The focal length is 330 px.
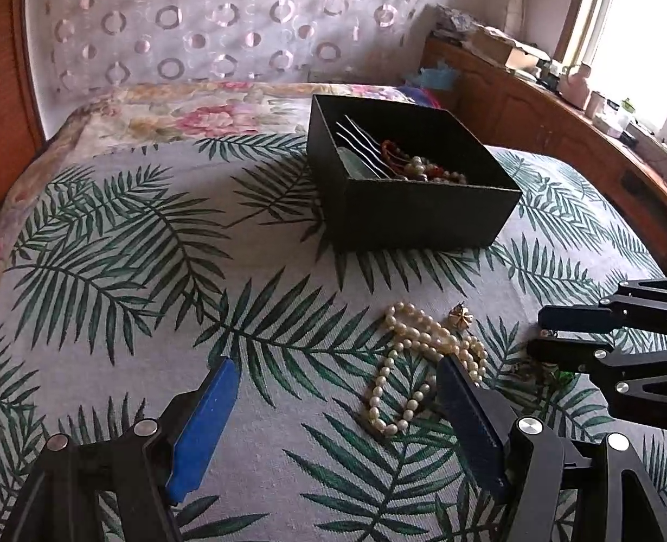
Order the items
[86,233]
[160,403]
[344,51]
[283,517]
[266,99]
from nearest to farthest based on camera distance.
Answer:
[283,517], [160,403], [86,233], [266,99], [344,51]

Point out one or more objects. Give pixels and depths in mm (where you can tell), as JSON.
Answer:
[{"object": "black jewelry box", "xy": [409, 180]}, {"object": "wooden counter", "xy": [556, 122], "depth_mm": 1122}, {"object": "pearl necklace", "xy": [414, 365]}, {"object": "flowered bed", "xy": [186, 112], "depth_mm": 935}]

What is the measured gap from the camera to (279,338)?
0.166 meters

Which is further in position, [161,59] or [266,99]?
[161,59]

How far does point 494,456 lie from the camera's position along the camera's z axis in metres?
0.066

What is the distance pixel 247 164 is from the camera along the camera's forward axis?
26.3cm

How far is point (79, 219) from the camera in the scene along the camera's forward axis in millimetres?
198

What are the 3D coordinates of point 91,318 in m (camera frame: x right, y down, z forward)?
(-0.138, 0.027, 0.152)

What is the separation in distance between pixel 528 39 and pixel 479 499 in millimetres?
2321

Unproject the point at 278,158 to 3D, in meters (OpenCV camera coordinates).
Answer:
(-0.048, -0.098, 0.276)

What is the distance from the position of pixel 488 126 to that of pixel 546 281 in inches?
64.58

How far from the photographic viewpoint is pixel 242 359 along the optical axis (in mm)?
156

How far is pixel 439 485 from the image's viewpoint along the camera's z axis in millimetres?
126

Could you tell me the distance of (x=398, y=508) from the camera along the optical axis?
0.117 m

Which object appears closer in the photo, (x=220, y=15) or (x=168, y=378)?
(x=168, y=378)

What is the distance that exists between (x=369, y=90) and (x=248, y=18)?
91.5 centimetres

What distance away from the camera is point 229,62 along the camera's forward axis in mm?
1587

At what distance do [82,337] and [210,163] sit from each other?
17.6cm
